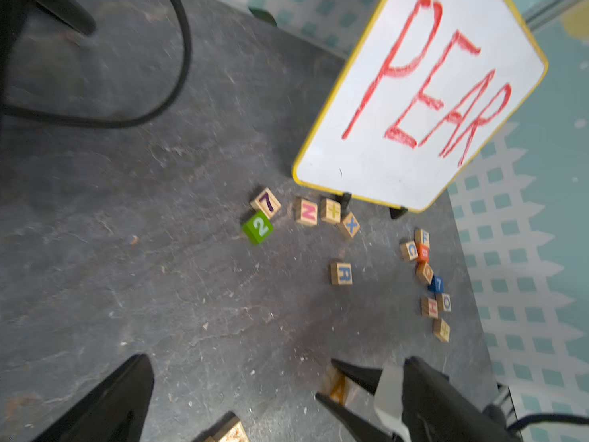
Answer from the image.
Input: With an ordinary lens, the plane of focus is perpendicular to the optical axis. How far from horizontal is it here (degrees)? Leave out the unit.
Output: 40
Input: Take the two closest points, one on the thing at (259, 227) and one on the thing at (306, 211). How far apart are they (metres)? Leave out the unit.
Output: 0.05
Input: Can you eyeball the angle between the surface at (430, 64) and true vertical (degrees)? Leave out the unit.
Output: 35
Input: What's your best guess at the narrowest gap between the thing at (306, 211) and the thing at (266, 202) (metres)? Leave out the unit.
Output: 0.03
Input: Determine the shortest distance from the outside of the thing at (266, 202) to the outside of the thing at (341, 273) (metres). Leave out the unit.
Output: 0.12
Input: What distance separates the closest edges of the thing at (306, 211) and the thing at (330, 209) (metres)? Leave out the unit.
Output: 0.02
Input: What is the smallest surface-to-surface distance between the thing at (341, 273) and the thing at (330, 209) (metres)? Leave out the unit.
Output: 0.06
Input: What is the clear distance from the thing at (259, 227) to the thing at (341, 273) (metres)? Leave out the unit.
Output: 0.12
